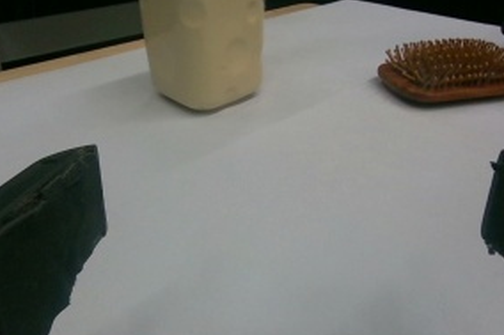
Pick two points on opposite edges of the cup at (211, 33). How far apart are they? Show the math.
Real size ~ 10.0 cm
Opposite edges: (145, 36), (263, 32)
Size in the image = sqrt((263 - 145)**2 + (36 - 32)**2) = 118 px
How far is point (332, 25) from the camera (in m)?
0.571
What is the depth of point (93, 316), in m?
0.168
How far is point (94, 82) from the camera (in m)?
0.392
